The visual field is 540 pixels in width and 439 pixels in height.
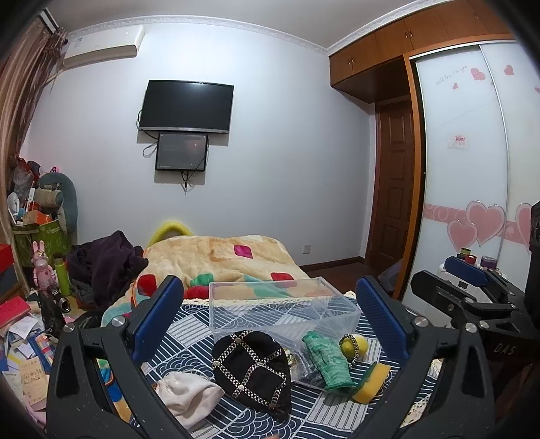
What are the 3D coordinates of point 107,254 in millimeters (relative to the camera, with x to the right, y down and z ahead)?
(-643, 141, 624)

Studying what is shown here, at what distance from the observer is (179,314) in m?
0.373

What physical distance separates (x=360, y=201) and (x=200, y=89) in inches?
81.09

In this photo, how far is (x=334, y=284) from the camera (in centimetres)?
187.4

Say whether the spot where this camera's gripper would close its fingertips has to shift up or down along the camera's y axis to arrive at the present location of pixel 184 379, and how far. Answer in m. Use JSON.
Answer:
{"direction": "down", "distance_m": 0.156}

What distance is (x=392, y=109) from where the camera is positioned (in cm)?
182.9

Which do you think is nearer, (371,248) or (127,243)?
(127,243)

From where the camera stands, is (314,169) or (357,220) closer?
(314,169)

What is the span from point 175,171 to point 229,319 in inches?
54.98

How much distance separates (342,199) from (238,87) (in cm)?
155.0

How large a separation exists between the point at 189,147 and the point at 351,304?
1487 mm

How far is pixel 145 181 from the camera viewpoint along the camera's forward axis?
54.57 inches

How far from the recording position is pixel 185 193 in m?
1.535

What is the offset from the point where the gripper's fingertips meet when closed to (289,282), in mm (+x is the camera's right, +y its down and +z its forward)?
(43, 109, 320)

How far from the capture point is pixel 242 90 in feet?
5.075

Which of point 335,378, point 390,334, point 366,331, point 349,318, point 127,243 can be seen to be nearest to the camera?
point 390,334

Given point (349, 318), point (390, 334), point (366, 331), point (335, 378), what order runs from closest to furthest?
1. point (390, 334)
2. point (335, 378)
3. point (349, 318)
4. point (366, 331)

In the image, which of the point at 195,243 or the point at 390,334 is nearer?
the point at 390,334

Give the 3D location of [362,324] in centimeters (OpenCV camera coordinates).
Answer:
(19.9, 22.8, 37.3)

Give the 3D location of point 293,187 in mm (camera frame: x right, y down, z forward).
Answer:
(216, -286, 1908)

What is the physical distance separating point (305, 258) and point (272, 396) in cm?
199.0

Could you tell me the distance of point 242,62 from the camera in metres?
1.487

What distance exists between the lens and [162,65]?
1222 mm

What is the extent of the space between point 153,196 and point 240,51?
4.951 ft

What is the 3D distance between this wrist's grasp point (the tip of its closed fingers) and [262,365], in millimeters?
182

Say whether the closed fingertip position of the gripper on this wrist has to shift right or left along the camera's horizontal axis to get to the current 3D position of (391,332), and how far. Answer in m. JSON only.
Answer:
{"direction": "right", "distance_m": 0.057}

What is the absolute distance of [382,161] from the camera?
2076mm
